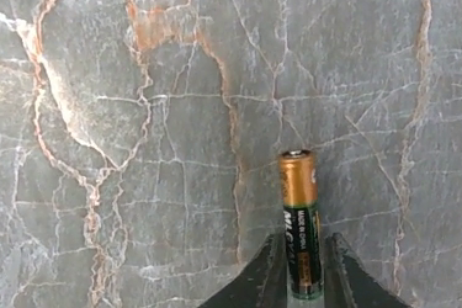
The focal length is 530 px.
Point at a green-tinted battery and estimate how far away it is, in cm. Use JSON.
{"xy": [296, 162], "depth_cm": 13.9}
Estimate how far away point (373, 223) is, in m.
0.16
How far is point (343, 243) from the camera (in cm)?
13.1
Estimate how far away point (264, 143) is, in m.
0.14
